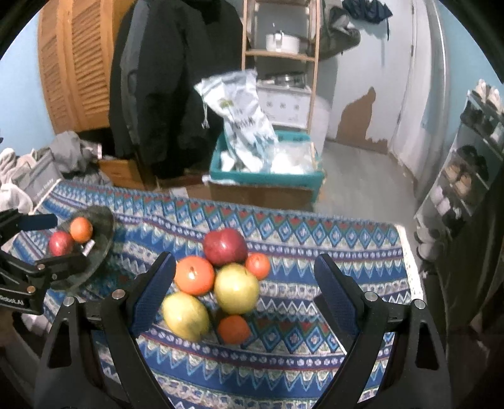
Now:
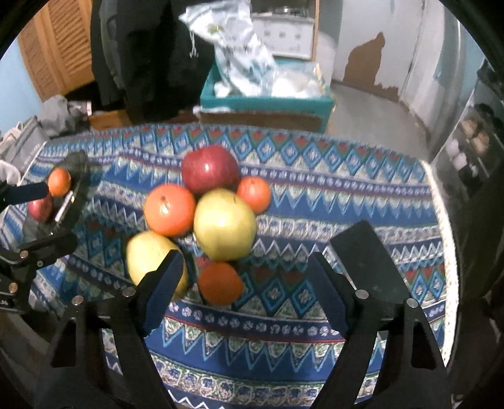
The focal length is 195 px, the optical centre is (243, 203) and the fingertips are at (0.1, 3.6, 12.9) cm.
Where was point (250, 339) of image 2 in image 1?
[255, 368]
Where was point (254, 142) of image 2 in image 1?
[257, 222]
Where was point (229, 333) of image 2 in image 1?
[239, 364]
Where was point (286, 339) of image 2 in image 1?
[281, 368]
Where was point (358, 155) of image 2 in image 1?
[339, 230]
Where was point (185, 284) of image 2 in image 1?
[205, 330]
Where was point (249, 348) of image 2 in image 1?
[254, 374]
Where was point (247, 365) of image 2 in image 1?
[253, 386]
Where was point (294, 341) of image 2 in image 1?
[287, 369]
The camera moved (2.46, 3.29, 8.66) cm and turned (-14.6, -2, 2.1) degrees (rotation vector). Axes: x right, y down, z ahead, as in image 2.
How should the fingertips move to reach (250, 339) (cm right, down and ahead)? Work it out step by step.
Match in image 1: (255, 368)
Lens distortion: too large to triangulate
Depth by eye ~ 16.7 cm
Right of the camera ~ 0.7 cm
Down from the camera ~ 14.2 cm
Offset = (right, down, depth) - fingertips = (0.7, 14.2, 16.7) - (0.1, 3.6, 12.9) = (0.6, 10.6, 3.8) cm
Would the fingertips close on that exact spot? no
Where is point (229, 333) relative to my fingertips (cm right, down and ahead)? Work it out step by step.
Match in image 1: (239, 364)
Lens distortion: too large to triangulate
Depth by eye ~ 17.2 cm
Right of the camera ~ -1.5 cm
Down from the camera ~ 13.8 cm
Offset = (right, down, depth) - fingertips = (-1.5, 13.8, 17.2) - (0.1, 3.6, 12.9) = (-1.6, 10.2, 4.3) cm
Would the fingertips close on that exact spot? no
